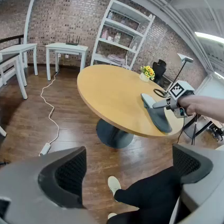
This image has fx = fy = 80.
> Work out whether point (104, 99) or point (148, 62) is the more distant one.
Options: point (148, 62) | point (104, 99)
point (148, 62)
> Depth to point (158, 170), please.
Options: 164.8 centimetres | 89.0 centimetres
89.0 centimetres
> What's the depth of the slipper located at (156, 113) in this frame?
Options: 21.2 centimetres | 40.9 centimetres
40.9 centimetres
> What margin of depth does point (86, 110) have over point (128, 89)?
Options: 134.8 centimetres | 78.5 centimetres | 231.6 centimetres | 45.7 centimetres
78.5 centimetres
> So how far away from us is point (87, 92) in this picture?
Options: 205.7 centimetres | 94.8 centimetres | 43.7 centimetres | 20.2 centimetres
43.7 centimetres
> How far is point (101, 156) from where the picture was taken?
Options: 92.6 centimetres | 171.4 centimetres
92.6 centimetres
